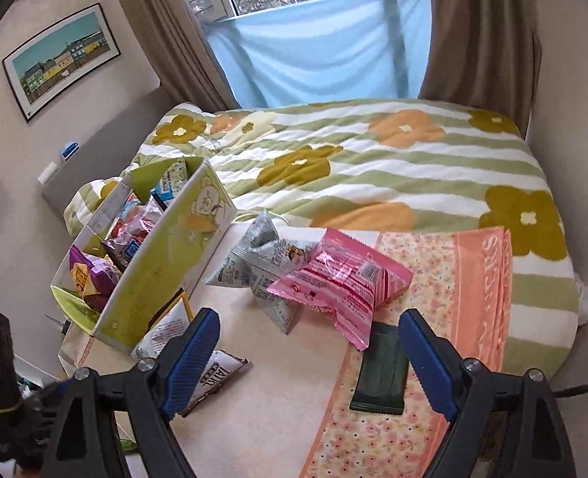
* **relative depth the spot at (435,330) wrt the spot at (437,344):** 146mm
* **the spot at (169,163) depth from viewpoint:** 414mm
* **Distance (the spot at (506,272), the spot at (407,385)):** 160mm
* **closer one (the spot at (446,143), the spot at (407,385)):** the spot at (407,385)
